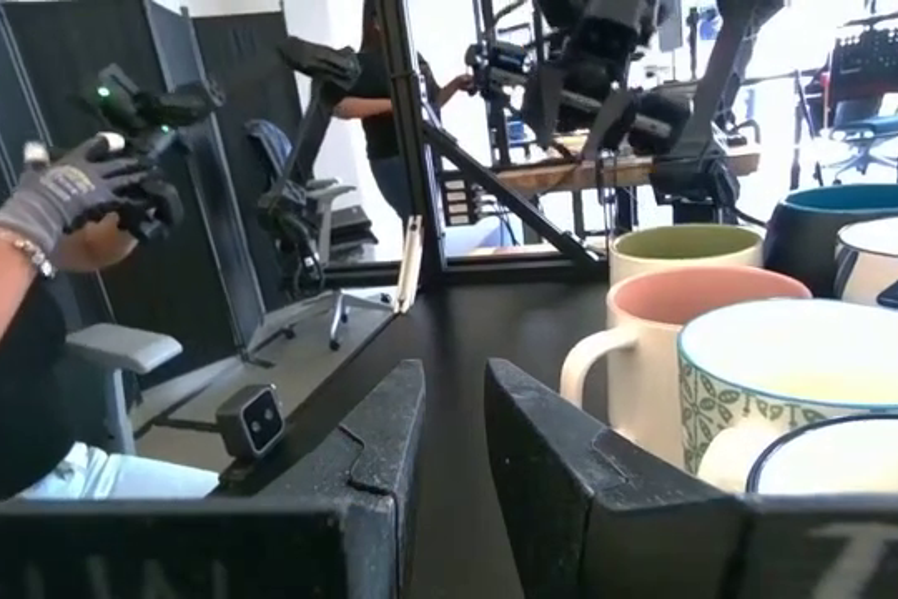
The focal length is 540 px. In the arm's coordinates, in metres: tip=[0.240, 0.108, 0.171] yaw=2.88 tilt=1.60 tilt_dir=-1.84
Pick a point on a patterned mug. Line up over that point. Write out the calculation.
Patterned mug: pixel (892, 252)
Going straight down, the gripper lands: below the picture
Gap right in the picture ≈ 0.196 m
Gap up in the picture ≈ 0.134 m
Picture right, in the arm's axes = (cos(yaw), sin(yaw)) = (cos(2.88), sin(2.88)) = (-0.966, 0.259)
Picture up, in the arm's axes = (-sin(yaw), cos(yaw)) = (-0.259, -0.966)
Move = gap right × picture right + gap up × picture up = 0.196 × (-0.966, 0.259) + 0.134 × (-0.259, -0.966) = (-0.224, -0.079) m
Goal = tip + move = (0.240, 0.108) + (-0.224, -0.079) = (0.016, 0.029) m
Distance to move = √((-0.224)² + (-0.079)²) = 0.238 m
Lined up before moving (within 0.02 m)? 0.238 ≥ 0.02, so no
